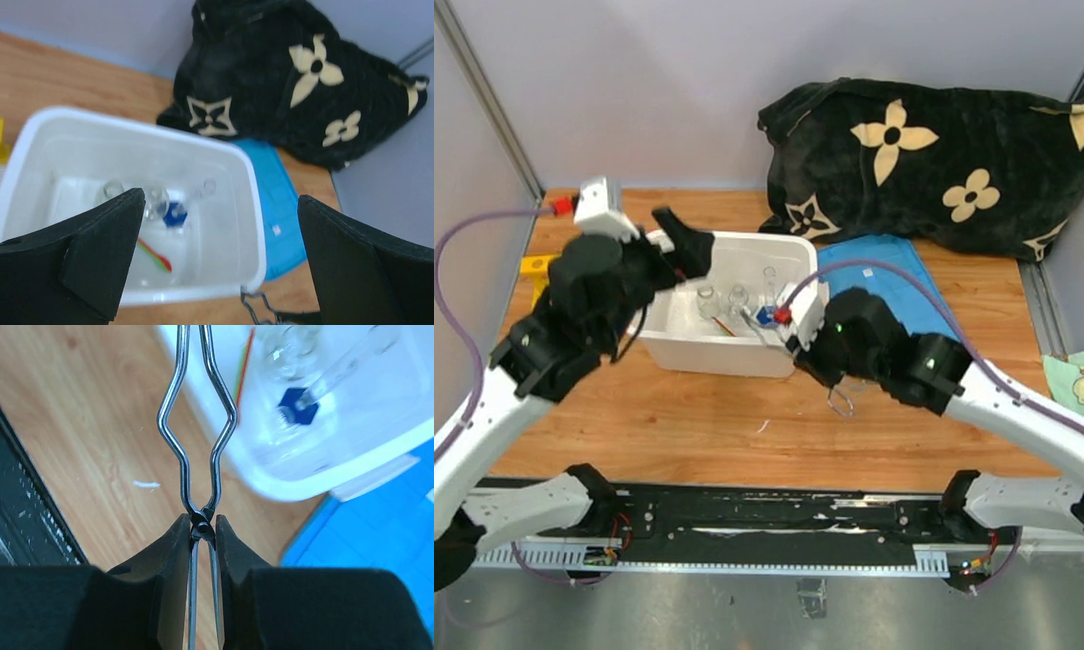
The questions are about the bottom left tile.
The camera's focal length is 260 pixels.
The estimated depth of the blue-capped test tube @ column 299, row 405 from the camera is 35.7 centimetres.
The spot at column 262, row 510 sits 35.9 centimetres from the camera.
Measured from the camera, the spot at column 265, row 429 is 36.3 centimetres away.
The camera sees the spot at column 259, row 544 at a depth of 35.7 centimetres.
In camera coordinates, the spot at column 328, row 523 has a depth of 36.3 centimetres.
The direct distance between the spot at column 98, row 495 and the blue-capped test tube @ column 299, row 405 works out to 29.1 centimetres.
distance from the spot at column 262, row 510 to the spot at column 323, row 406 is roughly 17.4 centimetres
